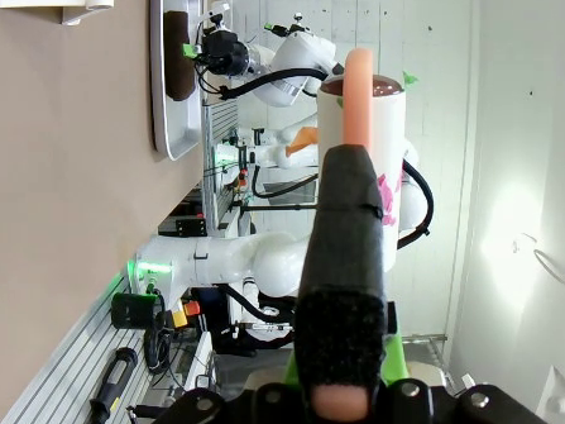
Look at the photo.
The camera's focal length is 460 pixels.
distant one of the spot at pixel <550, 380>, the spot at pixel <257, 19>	the spot at pixel <257, 19>
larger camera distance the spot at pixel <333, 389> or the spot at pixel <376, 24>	the spot at pixel <376, 24>
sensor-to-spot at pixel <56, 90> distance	44 centimeters
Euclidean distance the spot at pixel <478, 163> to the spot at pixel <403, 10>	145 centimeters
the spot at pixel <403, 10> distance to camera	351 centimeters
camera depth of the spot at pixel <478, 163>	365 centimeters
